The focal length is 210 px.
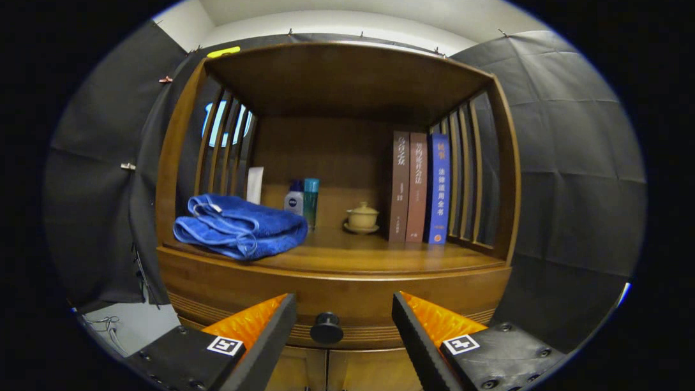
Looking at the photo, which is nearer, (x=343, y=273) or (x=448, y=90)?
(x=343, y=273)

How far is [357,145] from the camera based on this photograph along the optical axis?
579 millimetres

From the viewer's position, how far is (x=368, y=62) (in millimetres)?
298

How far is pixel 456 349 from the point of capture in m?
0.052

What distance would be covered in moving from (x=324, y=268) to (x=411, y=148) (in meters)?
0.328

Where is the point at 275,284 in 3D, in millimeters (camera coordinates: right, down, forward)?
(-84, 117, 210)

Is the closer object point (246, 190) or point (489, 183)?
point (246, 190)

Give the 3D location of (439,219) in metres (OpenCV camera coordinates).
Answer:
(0.189, 0.053, 0.399)

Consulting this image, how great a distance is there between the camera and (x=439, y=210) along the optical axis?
40.0 cm

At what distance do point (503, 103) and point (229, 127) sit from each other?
1.870ft

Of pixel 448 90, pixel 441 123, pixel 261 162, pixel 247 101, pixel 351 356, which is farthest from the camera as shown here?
pixel 261 162

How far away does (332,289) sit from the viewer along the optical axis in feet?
0.699

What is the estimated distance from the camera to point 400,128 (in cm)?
58.8

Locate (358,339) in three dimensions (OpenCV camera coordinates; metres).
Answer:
(0.015, 0.206, 0.201)

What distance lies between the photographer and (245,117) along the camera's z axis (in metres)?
0.477

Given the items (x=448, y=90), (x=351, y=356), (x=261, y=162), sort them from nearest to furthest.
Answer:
(x=351, y=356)
(x=448, y=90)
(x=261, y=162)

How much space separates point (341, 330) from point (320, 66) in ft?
1.524

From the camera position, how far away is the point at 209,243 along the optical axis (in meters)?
0.223

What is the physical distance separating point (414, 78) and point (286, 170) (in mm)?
423

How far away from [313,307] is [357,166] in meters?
0.445

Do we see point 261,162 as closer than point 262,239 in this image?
No

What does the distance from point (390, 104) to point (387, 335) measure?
1.759 feet

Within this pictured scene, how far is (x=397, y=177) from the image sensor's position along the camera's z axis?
41.9 centimetres
